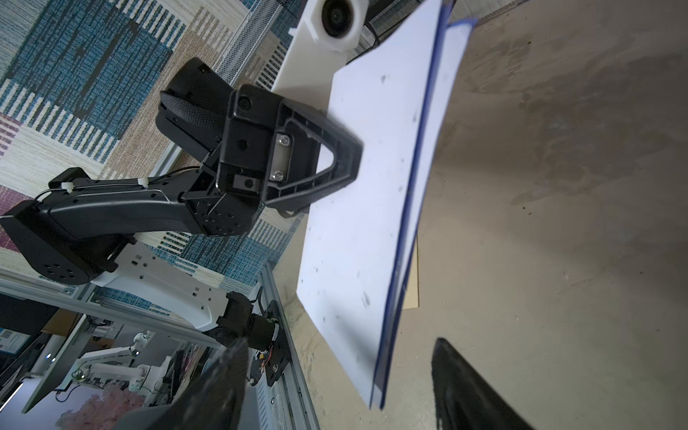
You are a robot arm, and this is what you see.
Determine whether point (532, 237) or point (471, 205) is closer to the camera. Reply in plain English.
=> Point (532, 237) is in front.
Determine whether point (377, 179) or point (184, 281) is closer to the camera. Reply in plain English.
=> Point (377, 179) is in front.
Determine whether point (486, 278) or point (362, 124) is closer to the camera. Reply in plain English.
=> Point (362, 124) is in front.
